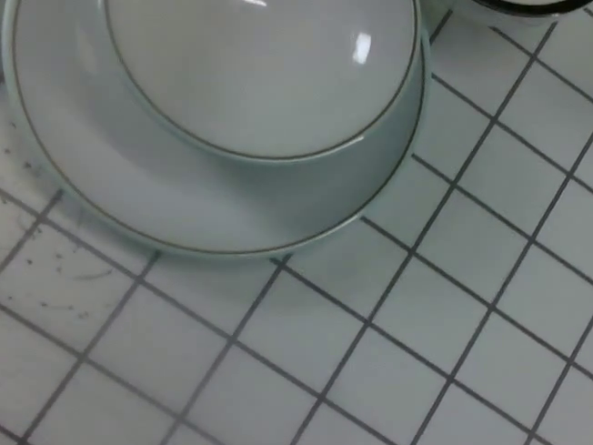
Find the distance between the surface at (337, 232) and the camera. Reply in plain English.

The surface at (337, 232) sits about 376 mm away.

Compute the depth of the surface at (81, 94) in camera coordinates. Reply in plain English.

It's 364 mm away.

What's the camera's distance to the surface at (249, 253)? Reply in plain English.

Looks like 364 mm.

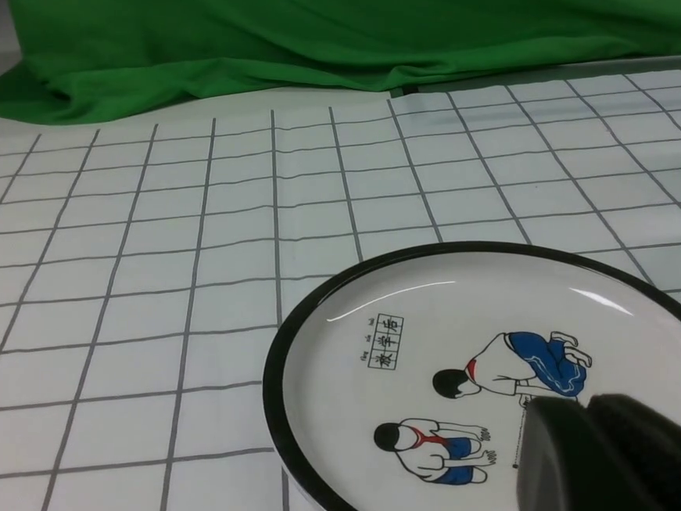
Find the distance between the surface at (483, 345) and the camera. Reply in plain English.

The surface at (483, 345) sits about 322 mm away.

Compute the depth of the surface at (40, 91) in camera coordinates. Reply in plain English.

It's 648 mm away.

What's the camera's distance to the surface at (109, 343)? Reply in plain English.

Looks like 348 mm.

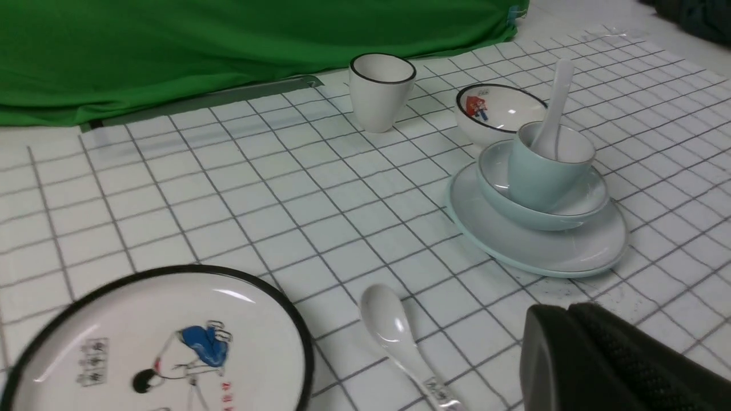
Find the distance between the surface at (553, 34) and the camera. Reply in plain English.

The surface at (553, 34) sits about 999 mm away.

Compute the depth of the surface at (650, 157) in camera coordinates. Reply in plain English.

It's 685 mm away.

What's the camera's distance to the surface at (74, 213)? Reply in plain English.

Looks like 466 mm.

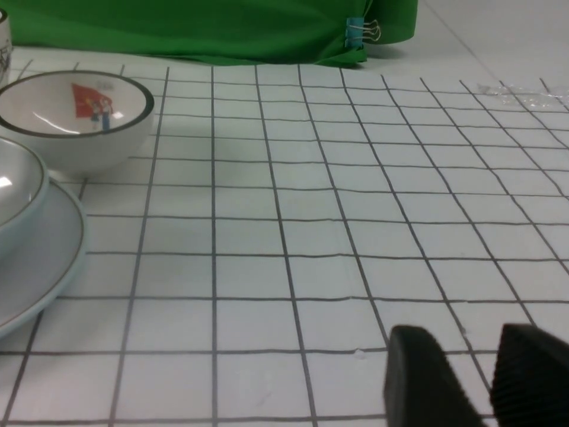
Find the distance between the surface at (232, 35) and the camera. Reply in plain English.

The surface at (232, 35) sits about 641 mm away.

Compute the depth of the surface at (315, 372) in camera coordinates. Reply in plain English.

It's 292 mm away.

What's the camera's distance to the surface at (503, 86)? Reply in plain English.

Looks like 676 mm.

